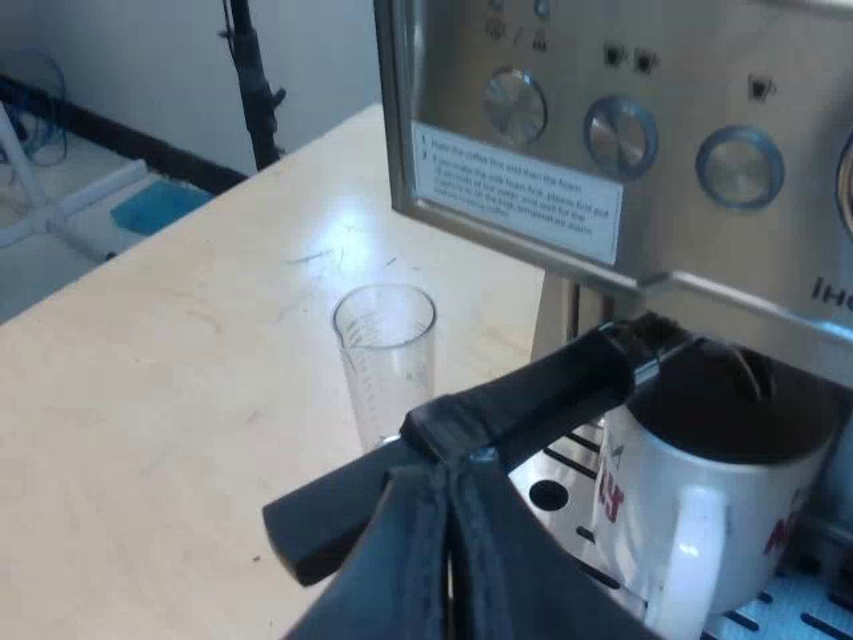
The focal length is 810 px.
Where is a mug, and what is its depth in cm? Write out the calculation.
Position in the image: (709, 470)
Opposite edges: (603, 447), (791, 531)
Span in pixels = √((791 − 603)² + (531 − 447)²) = 206 px
Actual span ≈ 7.7 cm
Distance = focal length × actual span / span in pixels = 810 × 7.7 / 206 = 30.3 cm
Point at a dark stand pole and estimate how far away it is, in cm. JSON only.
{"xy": [259, 100], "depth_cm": 116.5}
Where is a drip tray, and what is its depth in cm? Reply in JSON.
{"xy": [807, 603], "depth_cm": 34.4}
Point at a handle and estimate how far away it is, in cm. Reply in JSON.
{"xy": [680, 603], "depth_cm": 27.0}
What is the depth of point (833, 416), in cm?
29.6
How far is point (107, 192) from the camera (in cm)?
213.2
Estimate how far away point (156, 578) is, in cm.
42.7
